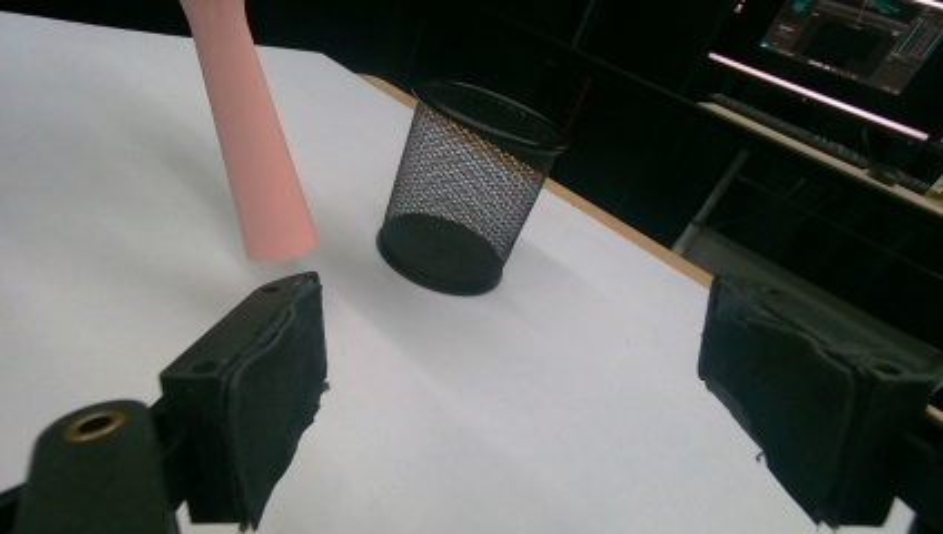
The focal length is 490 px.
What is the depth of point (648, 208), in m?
1.686
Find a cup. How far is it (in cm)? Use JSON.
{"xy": [483, 150], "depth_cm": 23.6}
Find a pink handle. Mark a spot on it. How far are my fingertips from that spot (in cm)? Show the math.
Where the fingertips would meet: at (508, 295), depth ≈ 11.2 cm
Pink handle: at (279, 234), depth ≈ 21.1 cm
Forward = object depth − fingertip depth = 21.1 − 11.2 = 9.9 cm
Right of the fingertips ≈ -9.2 cm
Down from the fingertips ≈ -2.1 cm
Distance = √(forward² + right² + down²) = √(9.9² + (-9.2)² + (-2.1)²) = 13.7 cm
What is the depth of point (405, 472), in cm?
17.6
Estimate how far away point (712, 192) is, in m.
1.542
